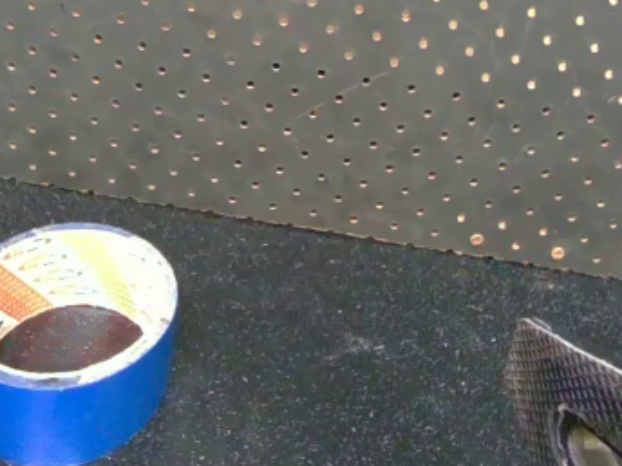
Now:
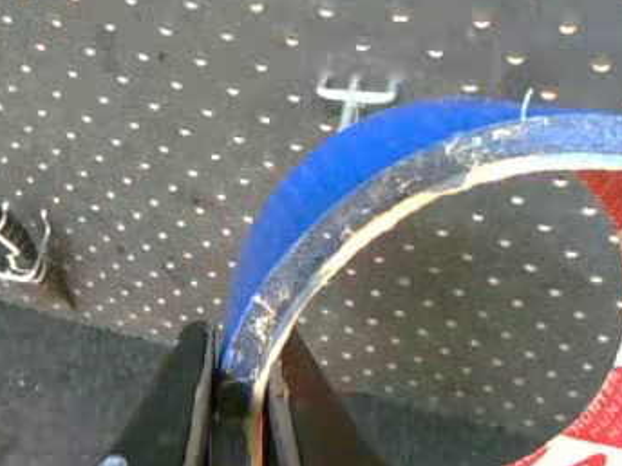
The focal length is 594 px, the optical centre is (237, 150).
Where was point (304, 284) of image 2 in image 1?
moved
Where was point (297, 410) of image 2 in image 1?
on the gripper
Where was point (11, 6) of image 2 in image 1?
out of view
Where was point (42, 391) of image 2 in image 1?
out of view
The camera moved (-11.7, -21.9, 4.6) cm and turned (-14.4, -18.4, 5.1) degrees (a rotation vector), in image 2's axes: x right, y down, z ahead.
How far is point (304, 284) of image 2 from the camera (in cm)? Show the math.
Match in image 1: it moved, so can't triangulate
Depth ≈ 7.7 cm
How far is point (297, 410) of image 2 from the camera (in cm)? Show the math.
Match in image 1: it moves with the camera, so can't triangulate
Depth ≈ 7.1 cm
